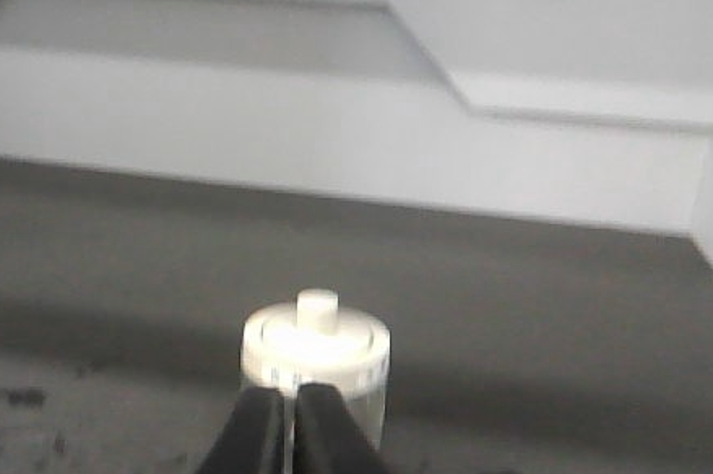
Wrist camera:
Prompt: Does the TCP fall short of the lid after 0.15 m along its heading?
Response: yep

Prompt: Find the left/right offset of the lid relative to the tips of the gripper. In m, please.
Response: right 0.007 m

